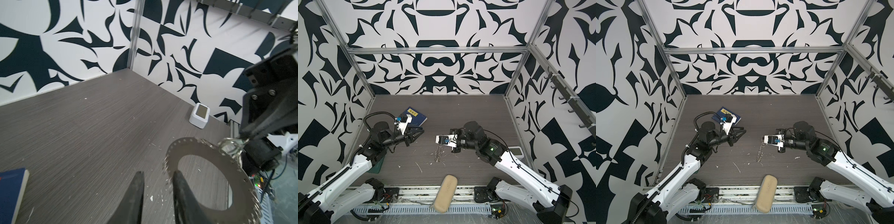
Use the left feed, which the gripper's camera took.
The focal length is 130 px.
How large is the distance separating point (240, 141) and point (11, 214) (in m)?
0.388

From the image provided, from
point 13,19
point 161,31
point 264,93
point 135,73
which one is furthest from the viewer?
point 135,73

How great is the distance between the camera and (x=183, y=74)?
73.0 centimetres

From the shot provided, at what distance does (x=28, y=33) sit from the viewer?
414 millimetres

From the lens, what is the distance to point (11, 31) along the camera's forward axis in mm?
384

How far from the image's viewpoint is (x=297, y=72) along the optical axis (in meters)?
0.121

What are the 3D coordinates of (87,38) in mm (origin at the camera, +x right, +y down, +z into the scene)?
(-274, -305, 569)

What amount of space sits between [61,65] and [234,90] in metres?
0.818

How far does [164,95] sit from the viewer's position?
707 mm

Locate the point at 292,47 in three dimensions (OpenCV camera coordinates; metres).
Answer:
(0.161, -0.068, 0.126)

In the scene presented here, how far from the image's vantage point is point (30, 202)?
273mm

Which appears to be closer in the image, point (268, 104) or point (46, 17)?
point (268, 104)

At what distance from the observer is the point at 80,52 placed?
0.574 m

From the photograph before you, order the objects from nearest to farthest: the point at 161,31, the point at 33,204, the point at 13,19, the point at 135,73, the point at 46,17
the point at 33,204, the point at 13,19, the point at 46,17, the point at 161,31, the point at 135,73

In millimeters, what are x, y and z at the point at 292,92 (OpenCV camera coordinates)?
(150, -18, 119)

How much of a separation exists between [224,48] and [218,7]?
161mm

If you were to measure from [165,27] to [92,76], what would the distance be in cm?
47.2

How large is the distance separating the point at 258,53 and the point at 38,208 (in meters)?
0.852

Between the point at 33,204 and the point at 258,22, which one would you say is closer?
the point at 33,204

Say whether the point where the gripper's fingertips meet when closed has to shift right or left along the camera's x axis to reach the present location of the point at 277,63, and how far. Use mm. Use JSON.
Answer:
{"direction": "right", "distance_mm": 143}

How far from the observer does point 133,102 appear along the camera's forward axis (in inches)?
23.33

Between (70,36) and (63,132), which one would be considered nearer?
(63,132)

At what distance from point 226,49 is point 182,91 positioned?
309mm

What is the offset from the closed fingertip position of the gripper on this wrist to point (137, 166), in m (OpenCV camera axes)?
(-0.037, 0.099, 0.278)

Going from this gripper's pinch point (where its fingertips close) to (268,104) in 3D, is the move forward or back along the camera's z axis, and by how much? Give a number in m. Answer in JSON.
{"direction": "forward", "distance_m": 0.052}

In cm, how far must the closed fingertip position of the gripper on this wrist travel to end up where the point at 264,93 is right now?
16.4

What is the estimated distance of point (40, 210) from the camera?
26.8cm
